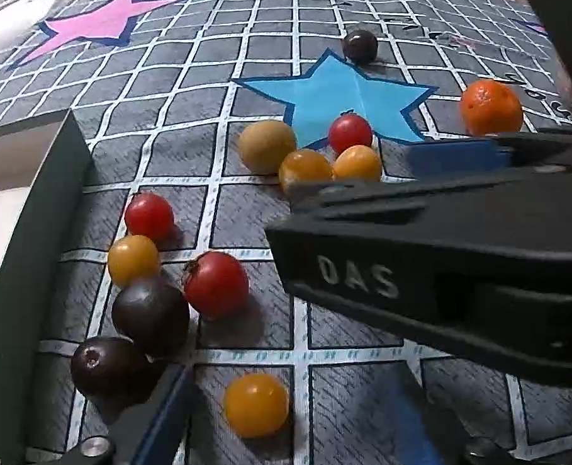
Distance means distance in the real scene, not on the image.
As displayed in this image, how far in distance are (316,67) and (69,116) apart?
0.538ft

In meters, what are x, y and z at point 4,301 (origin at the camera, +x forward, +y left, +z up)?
(0.109, 0.099, -0.022)

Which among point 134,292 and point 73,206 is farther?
point 73,206

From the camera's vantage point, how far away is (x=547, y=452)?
9.8 centimetres

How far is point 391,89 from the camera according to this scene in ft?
0.77

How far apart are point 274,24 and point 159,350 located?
0.961 feet

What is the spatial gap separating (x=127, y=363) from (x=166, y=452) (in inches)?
1.35

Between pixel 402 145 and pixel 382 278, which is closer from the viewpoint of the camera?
pixel 382 278

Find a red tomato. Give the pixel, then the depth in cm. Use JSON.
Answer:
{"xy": [215, 283], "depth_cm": 12.3}

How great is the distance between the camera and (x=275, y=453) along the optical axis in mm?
105

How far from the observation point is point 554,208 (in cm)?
5.1

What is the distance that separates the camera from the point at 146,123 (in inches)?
8.37

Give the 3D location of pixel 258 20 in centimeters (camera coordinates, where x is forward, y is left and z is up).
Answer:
(31.6, 2.5, 19.4)

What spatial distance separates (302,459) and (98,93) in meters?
0.26

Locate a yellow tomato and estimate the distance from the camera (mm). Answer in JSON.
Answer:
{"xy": [256, 404], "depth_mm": 102}

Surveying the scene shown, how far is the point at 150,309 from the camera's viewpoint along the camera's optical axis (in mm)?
117

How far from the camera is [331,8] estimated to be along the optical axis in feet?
1.11

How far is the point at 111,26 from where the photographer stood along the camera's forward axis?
339 millimetres

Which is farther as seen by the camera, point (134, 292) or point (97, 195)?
point (97, 195)

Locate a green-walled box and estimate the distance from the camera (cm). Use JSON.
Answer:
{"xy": [31, 242], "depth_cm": 13.2}
